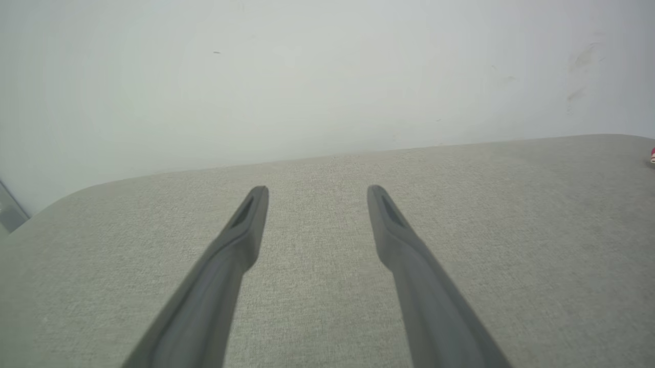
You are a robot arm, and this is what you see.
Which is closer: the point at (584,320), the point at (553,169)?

The point at (584,320)

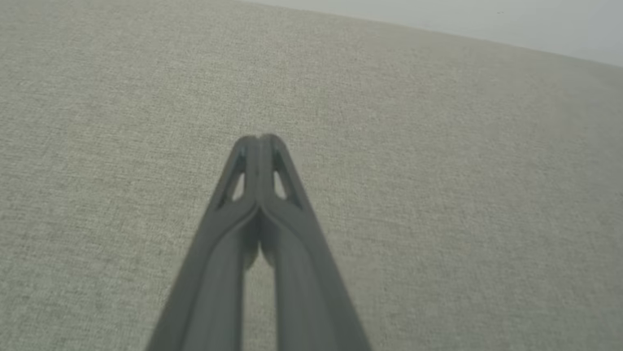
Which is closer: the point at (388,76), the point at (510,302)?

The point at (510,302)

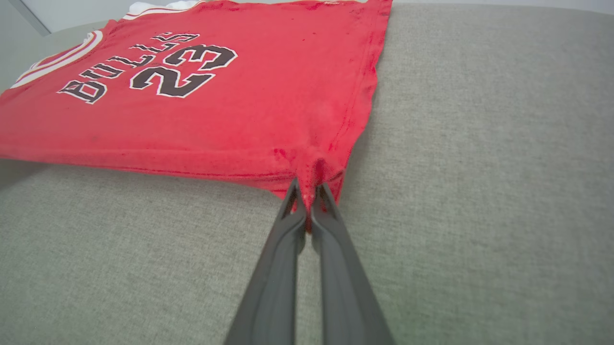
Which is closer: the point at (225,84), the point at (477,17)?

The point at (225,84)

